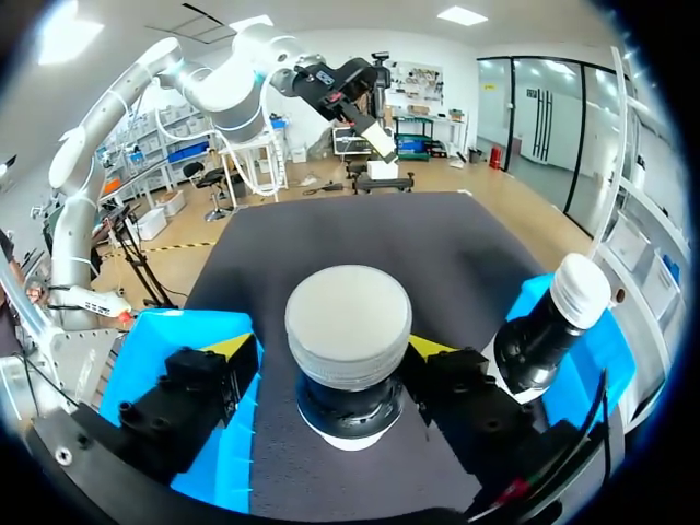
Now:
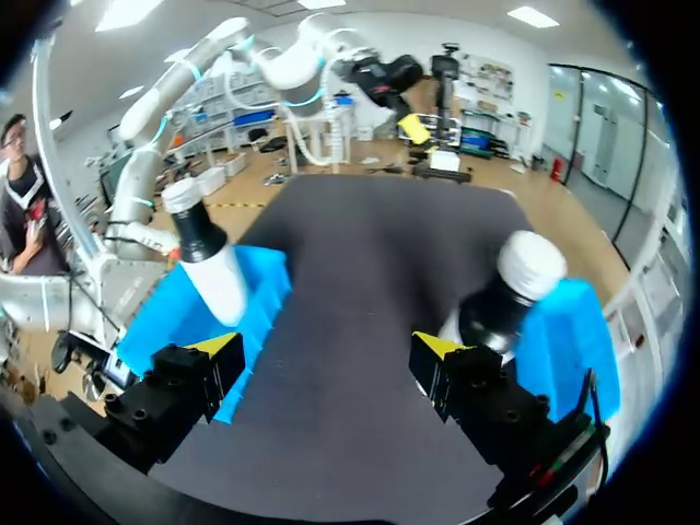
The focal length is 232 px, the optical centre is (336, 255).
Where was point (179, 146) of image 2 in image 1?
[117, 189]
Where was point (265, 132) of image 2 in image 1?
[201, 166]
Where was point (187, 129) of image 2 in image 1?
[124, 170]
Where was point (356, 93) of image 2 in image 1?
[290, 114]
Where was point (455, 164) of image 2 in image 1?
[395, 171]
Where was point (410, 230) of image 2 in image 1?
[378, 252]
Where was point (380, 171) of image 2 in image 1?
[320, 190]
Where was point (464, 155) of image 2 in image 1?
[401, 161]
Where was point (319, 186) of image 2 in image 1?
[265, 217]
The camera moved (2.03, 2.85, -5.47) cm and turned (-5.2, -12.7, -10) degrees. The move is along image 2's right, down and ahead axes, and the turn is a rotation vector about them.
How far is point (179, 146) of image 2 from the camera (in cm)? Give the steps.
Same point in image 1: (117, 189)
Lens distortion: too large to triangulate
Depth by eye ≈ 209.7 cm
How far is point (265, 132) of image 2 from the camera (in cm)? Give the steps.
Same point in image 1: (201, 166)
Lens distortion: too large to triangulate
Depth by eye ≈ 236.8 cm
